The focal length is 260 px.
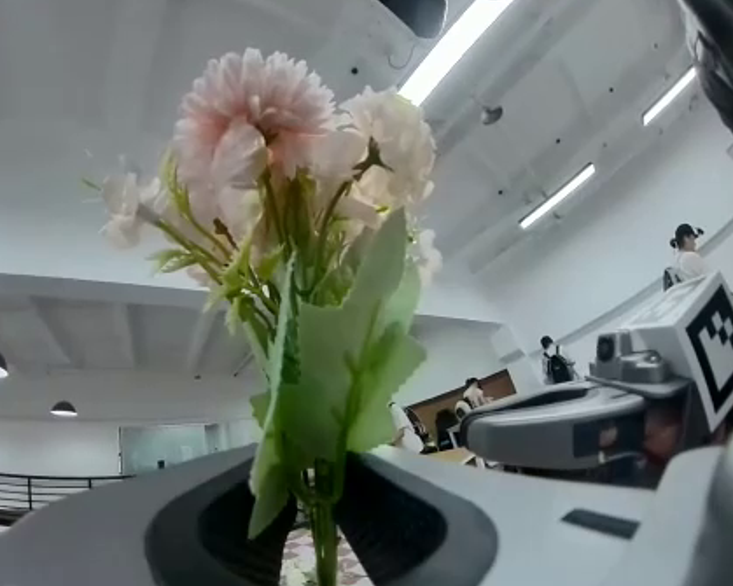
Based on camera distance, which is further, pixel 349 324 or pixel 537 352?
pixel 537 352

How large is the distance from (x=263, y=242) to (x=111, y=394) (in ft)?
24.958

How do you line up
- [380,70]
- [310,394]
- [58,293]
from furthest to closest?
1. [380,70]
2. [58,293]
3. [310,394]

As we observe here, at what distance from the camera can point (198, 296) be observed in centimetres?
147.3

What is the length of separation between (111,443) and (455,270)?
8.513 metres

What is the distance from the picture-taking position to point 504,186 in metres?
3.795

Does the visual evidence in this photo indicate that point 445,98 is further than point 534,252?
No

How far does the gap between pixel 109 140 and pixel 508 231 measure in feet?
18.965

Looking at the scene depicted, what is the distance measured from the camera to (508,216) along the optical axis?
4.427 meters

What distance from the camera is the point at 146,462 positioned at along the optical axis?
4.367m

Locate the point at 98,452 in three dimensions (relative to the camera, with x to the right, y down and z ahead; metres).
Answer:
(-5.992, 3.737, 3.447)

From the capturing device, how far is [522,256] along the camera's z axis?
4868 millimetres

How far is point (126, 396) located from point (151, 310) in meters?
3.267

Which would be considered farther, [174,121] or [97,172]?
[174,121]

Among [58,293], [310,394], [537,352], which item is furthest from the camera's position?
[537,352]

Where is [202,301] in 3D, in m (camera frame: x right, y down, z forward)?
(-1.087, 0.048, 1.529)

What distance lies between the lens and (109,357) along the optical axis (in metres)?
3.949

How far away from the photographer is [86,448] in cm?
328.0

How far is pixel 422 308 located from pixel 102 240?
319.2 cm

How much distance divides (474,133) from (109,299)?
3.941 metres

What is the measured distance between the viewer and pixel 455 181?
11.623 ft

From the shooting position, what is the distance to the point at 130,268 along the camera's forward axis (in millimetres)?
1193

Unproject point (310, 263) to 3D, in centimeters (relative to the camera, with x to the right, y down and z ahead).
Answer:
(-2.1, -1.1, 9.8)
